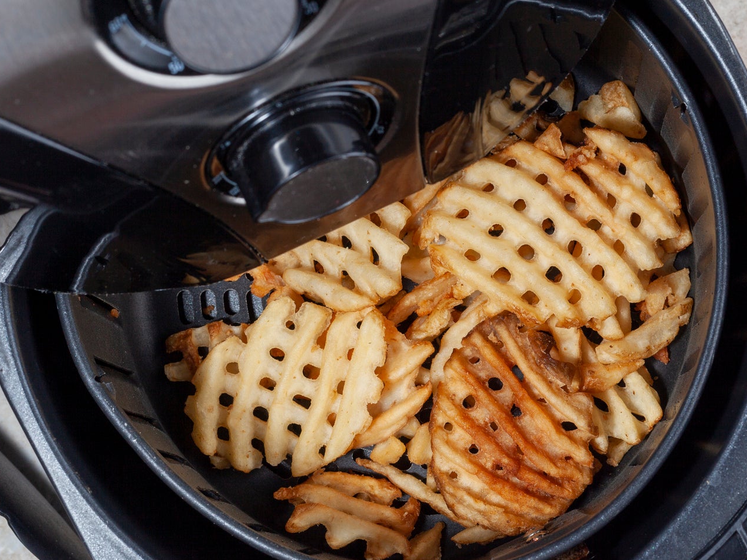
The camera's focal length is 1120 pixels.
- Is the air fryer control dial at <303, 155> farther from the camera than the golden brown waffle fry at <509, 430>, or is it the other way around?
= golden brown waffle fry
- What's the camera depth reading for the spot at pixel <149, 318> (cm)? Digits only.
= 42.5
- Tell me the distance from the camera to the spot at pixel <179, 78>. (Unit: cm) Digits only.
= 25.1
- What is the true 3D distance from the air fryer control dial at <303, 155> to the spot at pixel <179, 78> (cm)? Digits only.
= 3.3
